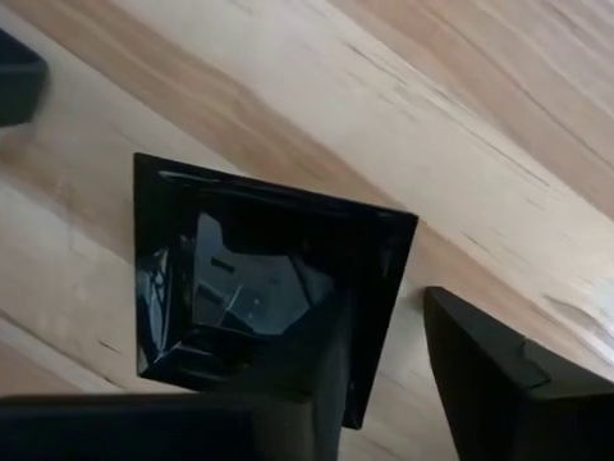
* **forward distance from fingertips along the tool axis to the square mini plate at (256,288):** 0.7 centimeters
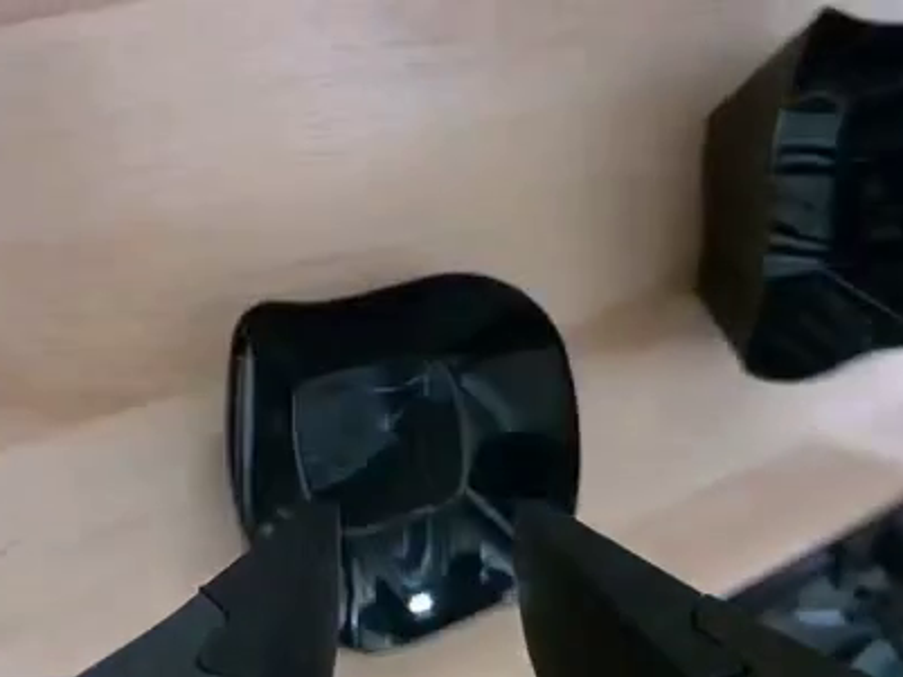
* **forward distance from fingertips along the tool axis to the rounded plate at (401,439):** 4.4 centimeters
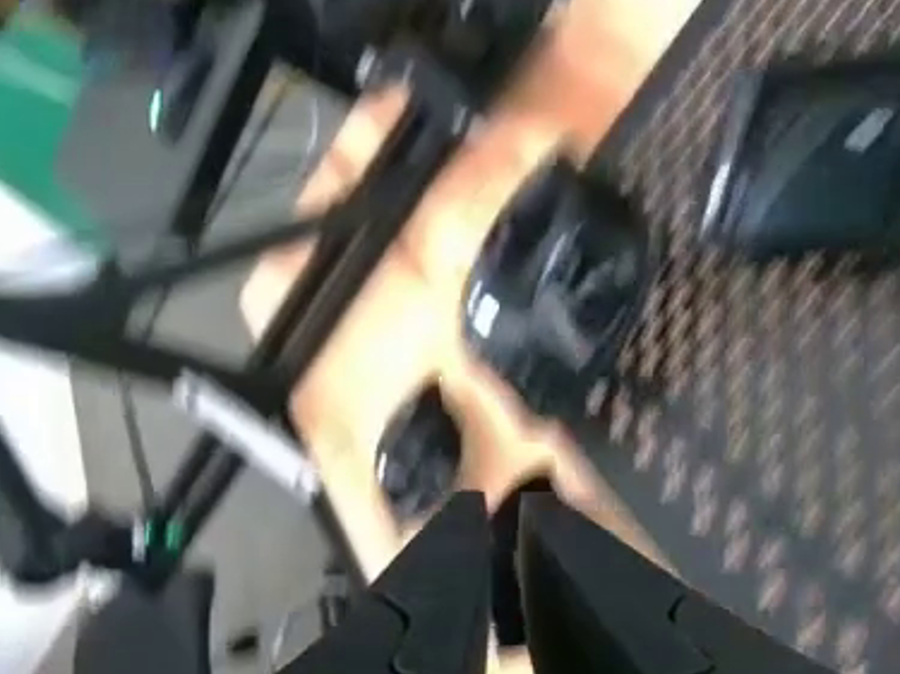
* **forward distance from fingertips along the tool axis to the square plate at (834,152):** 15.3 centimeters
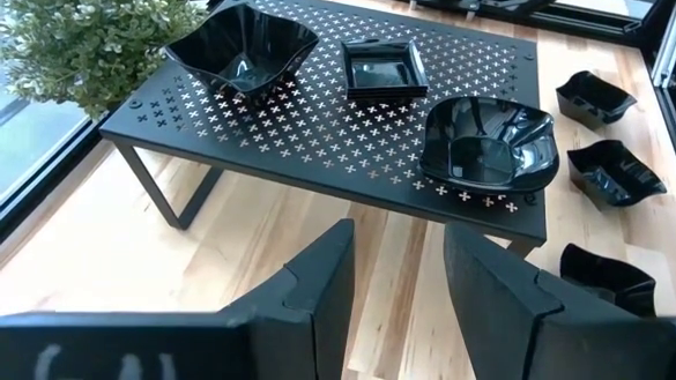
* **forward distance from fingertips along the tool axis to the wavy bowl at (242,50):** 24.6 centimeters
